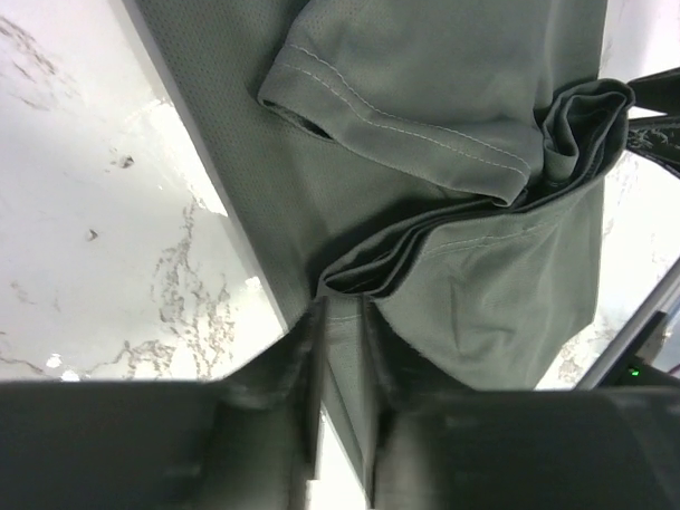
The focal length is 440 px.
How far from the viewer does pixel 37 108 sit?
0.106m

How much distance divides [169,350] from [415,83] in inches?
5.10

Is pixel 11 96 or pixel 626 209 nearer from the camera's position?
pixel 11 96

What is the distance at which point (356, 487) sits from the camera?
24.3cm

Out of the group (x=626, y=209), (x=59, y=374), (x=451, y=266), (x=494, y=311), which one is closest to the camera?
(x=59, y=374)

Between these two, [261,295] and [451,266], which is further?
[451,266]

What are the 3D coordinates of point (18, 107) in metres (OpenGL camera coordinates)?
(-0.077, 0.035, -0.104)

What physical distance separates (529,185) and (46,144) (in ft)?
0.592

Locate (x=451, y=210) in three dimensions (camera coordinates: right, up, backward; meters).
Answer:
(0.046, 0.018, -0.180)

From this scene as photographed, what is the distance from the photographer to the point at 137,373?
0.472 feet

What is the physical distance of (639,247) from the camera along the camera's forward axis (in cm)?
40.4

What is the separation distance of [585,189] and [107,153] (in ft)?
0.611

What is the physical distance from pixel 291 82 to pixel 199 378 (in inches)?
4.21

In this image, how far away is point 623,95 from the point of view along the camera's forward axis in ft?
0.698

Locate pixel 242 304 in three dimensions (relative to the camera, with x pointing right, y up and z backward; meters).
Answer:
(-0.035, -0.018, -0.160)

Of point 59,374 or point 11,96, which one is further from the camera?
point 59,374

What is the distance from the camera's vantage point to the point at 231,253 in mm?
151

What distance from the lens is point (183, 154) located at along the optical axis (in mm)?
130

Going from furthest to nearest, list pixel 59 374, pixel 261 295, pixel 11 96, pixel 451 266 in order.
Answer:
pixel 451 266 → pixel 261 295 → pixel 59 374 → pixel 11 96

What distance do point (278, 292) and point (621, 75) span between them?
0.879 feet

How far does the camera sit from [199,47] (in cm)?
12.1

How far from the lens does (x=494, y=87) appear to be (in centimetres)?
18.3

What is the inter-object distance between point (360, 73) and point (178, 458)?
136 mm
